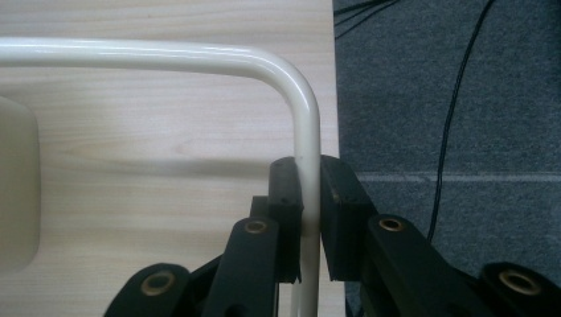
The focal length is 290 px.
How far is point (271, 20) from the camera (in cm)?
23.9
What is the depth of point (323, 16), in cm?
23.6
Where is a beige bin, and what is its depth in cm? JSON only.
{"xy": [20, 178], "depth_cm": 21.7}
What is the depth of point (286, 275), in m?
0.077
